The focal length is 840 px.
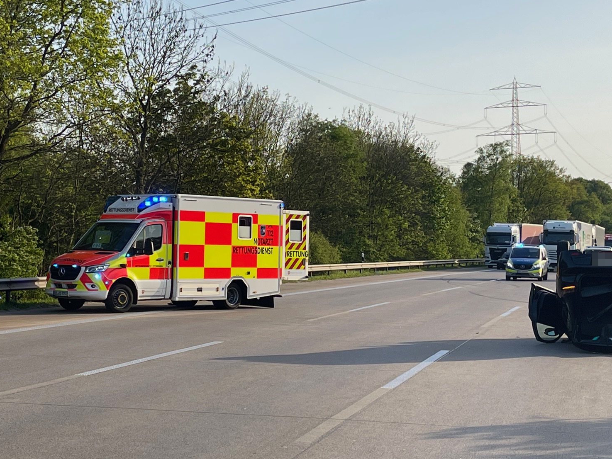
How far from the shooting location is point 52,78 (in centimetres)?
2628

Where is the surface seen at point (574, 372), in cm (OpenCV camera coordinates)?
(349, 186, 1114)

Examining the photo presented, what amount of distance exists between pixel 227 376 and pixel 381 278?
108ft

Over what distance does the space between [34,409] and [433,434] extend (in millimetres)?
3678

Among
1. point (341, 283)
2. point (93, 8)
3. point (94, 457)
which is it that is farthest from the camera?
point (341, 283)

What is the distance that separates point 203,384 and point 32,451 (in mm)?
3377

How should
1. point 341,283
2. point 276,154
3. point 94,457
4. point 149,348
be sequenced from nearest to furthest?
point 94,457 → point 149,348 → point 341,283 → point 276,154

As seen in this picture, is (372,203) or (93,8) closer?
(93,8)

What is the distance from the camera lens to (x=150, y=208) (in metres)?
19.6

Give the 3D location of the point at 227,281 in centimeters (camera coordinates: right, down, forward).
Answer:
(-196, 129, 2079)

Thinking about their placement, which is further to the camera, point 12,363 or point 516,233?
point 516,233

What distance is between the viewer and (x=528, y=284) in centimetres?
3839

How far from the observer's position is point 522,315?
20.5 meters

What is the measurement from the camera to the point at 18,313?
18.4 m

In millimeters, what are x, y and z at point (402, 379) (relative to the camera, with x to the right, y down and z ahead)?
(1170, 1817, 10280)

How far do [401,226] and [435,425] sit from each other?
177ft

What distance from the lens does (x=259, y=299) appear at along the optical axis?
22416mm

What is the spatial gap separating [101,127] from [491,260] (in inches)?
1640

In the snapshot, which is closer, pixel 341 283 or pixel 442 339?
pixel 442 339

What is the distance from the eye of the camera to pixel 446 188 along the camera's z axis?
231 feet

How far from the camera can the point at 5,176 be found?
93.4 ft

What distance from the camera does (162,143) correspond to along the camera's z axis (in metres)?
33.2

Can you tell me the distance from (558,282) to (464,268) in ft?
175
